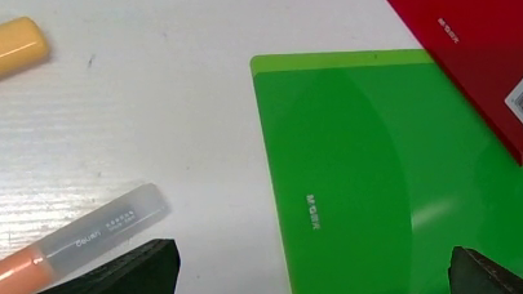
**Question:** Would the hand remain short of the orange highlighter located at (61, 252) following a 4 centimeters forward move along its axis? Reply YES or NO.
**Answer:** YES

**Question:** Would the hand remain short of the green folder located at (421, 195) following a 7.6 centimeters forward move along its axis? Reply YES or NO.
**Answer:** YES

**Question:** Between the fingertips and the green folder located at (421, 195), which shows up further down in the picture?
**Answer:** In the picture, the fingertips appear further down.

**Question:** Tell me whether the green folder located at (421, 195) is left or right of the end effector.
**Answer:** Easy: right.

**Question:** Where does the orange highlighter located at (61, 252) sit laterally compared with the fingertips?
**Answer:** Best guess: 14.6 centimeters left.

